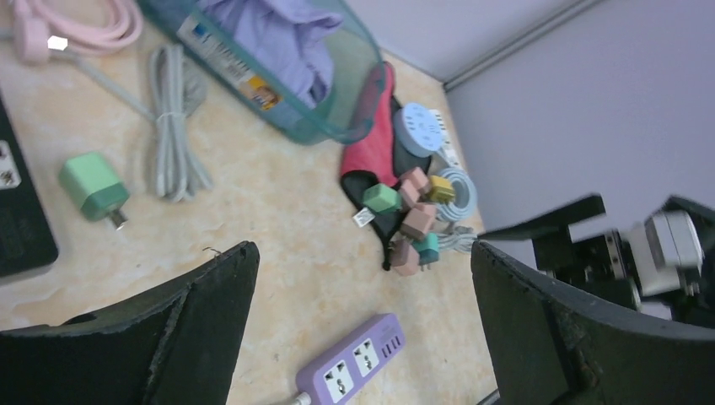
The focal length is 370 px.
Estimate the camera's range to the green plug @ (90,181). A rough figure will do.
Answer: About 28 cm.
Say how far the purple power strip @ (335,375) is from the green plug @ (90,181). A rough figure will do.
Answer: My estimate is 30 cm.
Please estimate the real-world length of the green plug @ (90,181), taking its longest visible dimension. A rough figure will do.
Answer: around 6 cm
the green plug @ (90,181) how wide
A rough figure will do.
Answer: The green plug @ (90,181): about 4 cm.
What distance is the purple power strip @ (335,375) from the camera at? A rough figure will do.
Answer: 39 cm.
